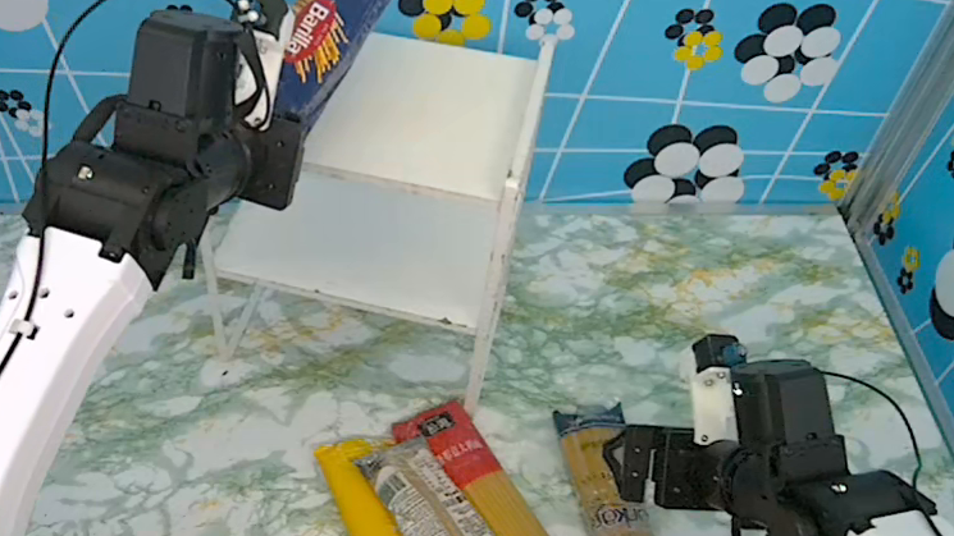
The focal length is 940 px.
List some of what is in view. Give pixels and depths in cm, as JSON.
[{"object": "red spaghetti bag", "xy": [443, 431], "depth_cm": 98.4}]
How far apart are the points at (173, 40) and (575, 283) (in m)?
0.734
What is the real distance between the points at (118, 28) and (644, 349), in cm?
70.7
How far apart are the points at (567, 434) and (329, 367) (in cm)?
27.3
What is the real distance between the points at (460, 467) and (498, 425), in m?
0.096
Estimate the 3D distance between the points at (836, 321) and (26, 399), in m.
0.974
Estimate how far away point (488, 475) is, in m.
0.955
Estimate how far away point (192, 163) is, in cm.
55.7
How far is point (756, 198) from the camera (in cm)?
125.6
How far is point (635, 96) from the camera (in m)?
1.143
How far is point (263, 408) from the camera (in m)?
1.039
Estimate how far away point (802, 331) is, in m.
1.098
